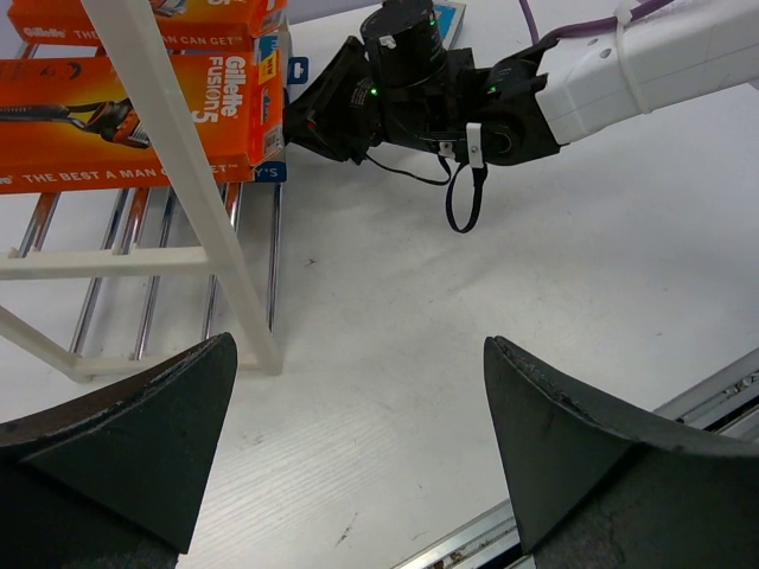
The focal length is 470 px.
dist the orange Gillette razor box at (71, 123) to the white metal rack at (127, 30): 17.1 cm
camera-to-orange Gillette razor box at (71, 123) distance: 28.2 cm
